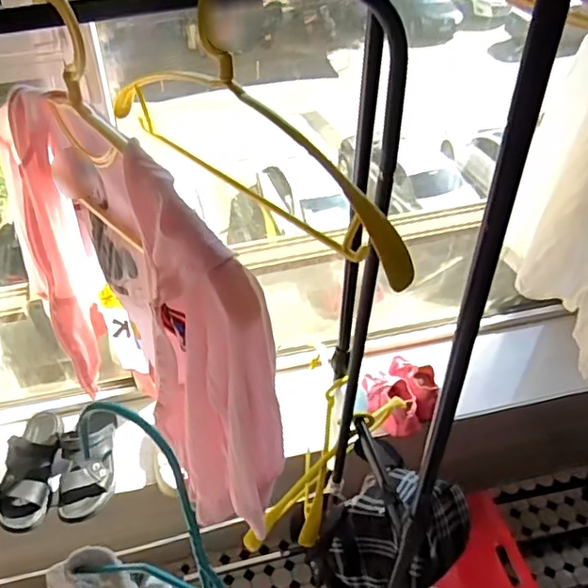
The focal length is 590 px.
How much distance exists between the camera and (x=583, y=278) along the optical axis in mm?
1072

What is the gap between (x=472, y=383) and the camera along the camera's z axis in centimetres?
174.2

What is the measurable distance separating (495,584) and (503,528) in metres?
0.13

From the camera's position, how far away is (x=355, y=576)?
0.92 metres

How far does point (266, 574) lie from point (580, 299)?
72.3 centimetres

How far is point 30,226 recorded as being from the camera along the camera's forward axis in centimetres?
61.7

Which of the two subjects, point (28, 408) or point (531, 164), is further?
point (28, 408)

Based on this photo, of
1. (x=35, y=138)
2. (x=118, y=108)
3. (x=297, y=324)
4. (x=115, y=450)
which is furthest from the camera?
(x=297, y=324)

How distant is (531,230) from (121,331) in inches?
31.03

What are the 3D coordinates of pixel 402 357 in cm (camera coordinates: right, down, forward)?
(25.5, 15.3, 142.6)

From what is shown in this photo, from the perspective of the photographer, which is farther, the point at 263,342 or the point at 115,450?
the point at 115,450

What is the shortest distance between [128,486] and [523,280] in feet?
2.94

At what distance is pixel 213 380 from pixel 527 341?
1353mm

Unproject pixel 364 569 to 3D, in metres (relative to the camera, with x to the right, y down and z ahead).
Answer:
(0.108, 0.426, 0.914)

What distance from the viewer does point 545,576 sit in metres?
1.46

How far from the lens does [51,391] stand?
1.36 m

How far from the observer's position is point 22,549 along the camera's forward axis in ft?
4.46

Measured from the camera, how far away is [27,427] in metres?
1.26

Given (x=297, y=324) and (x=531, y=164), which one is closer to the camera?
(x=531, y=164)

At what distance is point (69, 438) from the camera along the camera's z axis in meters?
1.21

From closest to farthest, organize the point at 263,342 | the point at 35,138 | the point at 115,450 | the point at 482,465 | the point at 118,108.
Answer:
1. the point at 263,342
2. the point at 35,138
3. the point at 118,108
4. the point at 115,450
5. the point at 482,465

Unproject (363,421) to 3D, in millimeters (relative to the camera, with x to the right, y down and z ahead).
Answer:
(103, 190, 888)

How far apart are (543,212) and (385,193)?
0.59 metres
